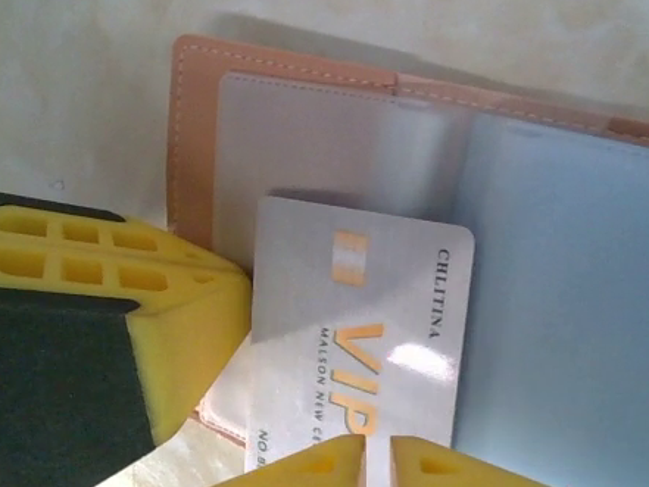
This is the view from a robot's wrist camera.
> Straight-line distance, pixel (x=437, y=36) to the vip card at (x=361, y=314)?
62 millimeters
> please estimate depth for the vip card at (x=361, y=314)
124 millimeters
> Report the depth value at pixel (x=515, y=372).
110 millimeters
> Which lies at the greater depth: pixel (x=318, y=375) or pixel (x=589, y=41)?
Pixel (x=318, y=375)
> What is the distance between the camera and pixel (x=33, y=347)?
107 millimeters
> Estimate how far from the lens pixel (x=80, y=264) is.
125 millimeters
